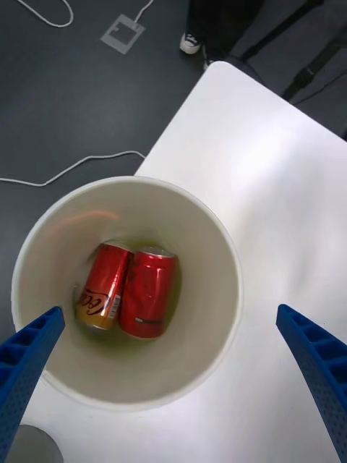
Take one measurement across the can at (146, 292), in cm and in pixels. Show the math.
Physical size ≈ 6.4 cm
Opposite edges: (124, 288), (169, 297)
Size in pixels = sqrt((169 - 124)^2 + (297 - 288)^2) = 46 px
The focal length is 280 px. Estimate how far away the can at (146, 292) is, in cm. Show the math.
Depth = focal length * physical size / size in pixels = 280 * 6.4 / 46 = 39.0 cm
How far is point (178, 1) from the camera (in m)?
1.73
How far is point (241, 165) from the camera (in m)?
0.60
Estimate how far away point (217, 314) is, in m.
0.30
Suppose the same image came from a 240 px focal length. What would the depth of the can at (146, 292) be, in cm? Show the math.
Depth = focal length * physical size / size in pixels = 240 * 6.4 / 46 = 33.4 cm
